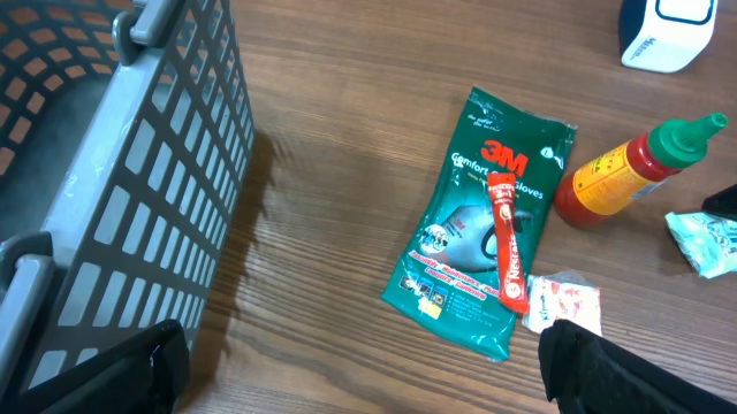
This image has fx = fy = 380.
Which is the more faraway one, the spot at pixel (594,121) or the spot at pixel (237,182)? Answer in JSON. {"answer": "spot at pixel (594,121)"}
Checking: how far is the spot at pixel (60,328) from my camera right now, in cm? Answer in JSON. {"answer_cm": 14.6}
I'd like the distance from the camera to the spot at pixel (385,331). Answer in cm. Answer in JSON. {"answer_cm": 38.3}
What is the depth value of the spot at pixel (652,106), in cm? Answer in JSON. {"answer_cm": 50.0}
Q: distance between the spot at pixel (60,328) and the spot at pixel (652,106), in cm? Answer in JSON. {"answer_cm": 64.3}
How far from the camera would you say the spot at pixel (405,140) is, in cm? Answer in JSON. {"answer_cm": 46.0}
